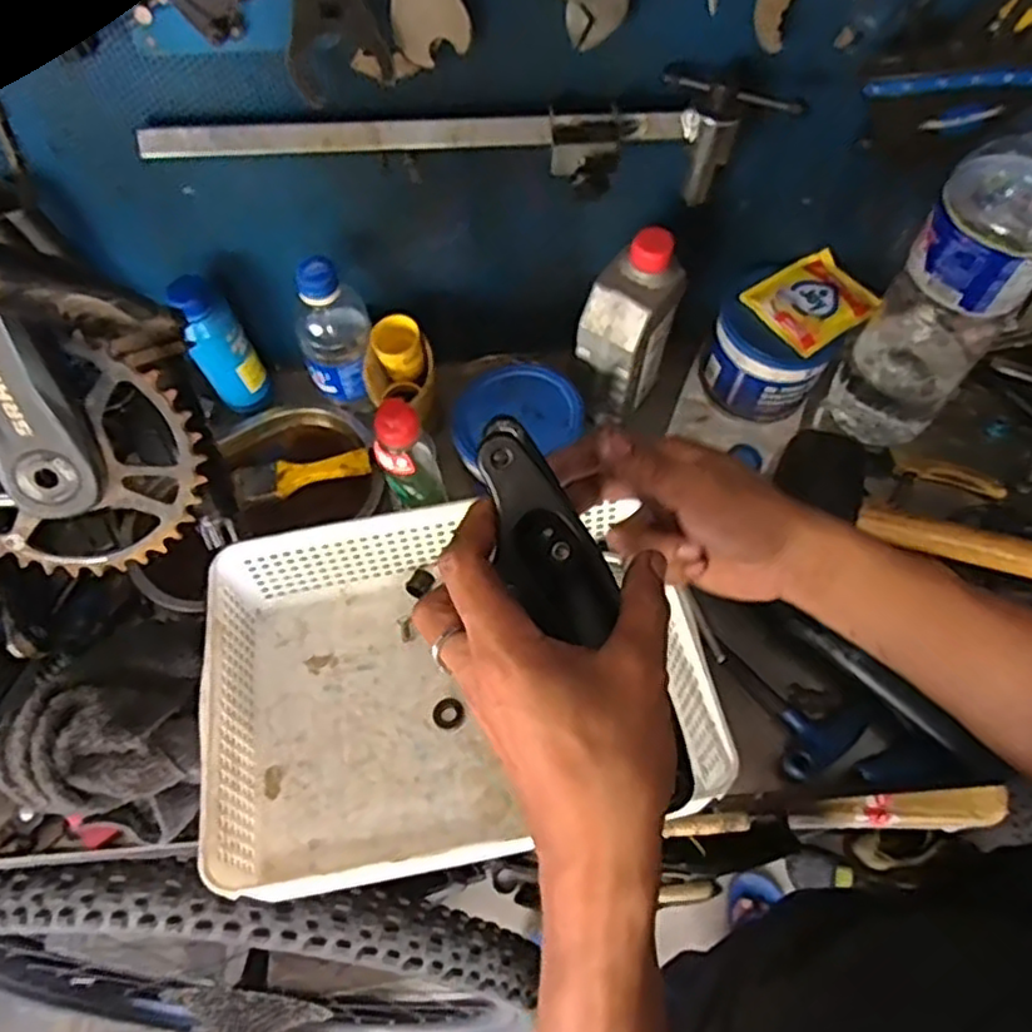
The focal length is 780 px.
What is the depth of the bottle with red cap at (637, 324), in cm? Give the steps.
Edge pixels: (657, 225), (594, 422)
Physical size ≈ 17.0 cm
Apparent size = √((657 − 594)² + (422 − 225)²) = 207 px
Depth = focal length × physical size ÷ apparent size = 780 × 17.0 ÷ 207 = 64.1 cm
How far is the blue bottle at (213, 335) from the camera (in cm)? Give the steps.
Edge pixels: (178, 277), (259, 411)
Physical size ≈ 13.4 cm
Apparent size = √((259 − 178)² + (411 − 277)²) = 157 px
Depth = focal length × physical size ÷ apparent size = 780 × 13.4 ÷ 157 = 66.6 cm
